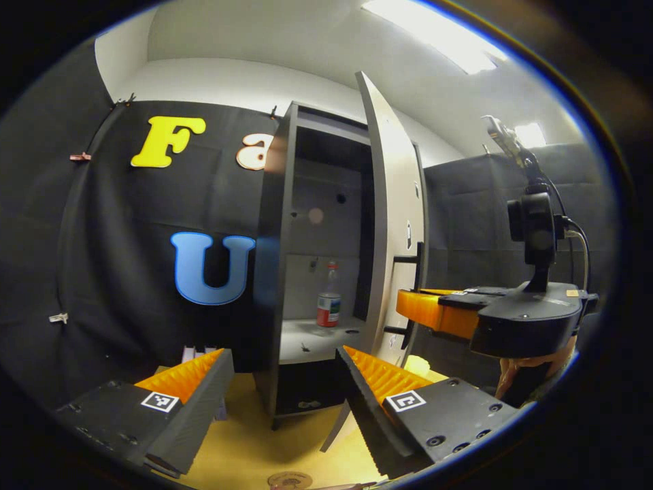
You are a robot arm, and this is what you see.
<question>Compute the norm of the vector from the shelf at (318, 337) to the cabinet at (284, 258).</question>
<answer>About 304 mm.</answer>
<question>From the camera's point of view, is the spot at pixel (298, 113) or the bottle at (328, 303) farther away?</question>
<answer>The bottle at (328, 303).</answer>
<question>Roughly how far is the bottle at (328, 303) from the spot at pixel (343, 177) in the actual scene?</question>
<answer>About 533 mm.</answer>
